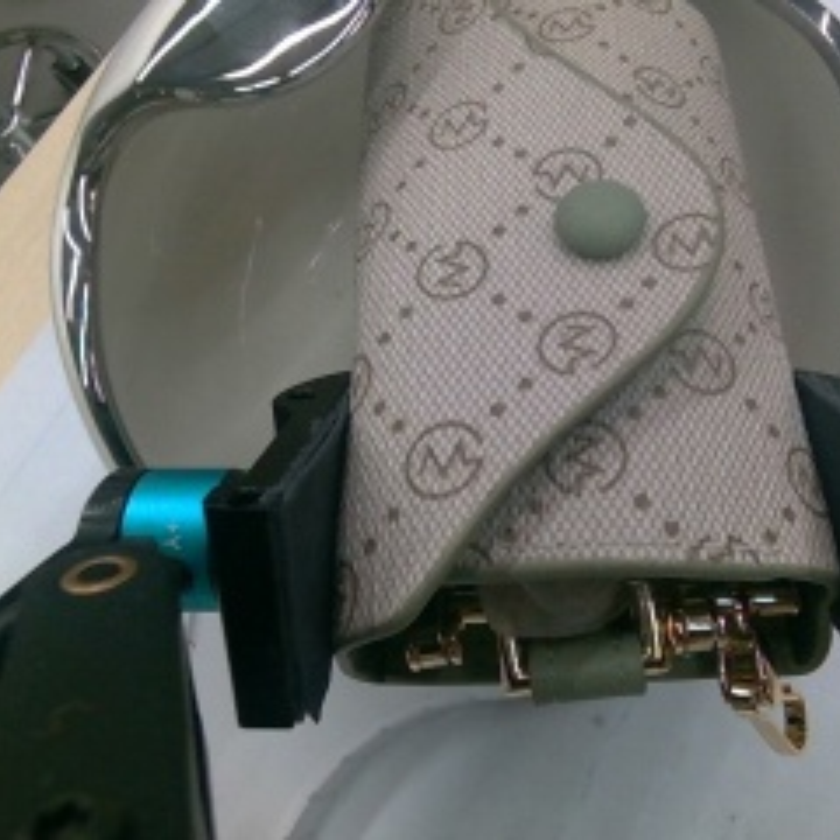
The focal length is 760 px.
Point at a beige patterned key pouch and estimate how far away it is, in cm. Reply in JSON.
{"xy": [586, 502], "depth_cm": 8.6}
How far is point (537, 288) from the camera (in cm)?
9.4
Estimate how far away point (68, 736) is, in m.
0.05
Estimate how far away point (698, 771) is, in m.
0.17
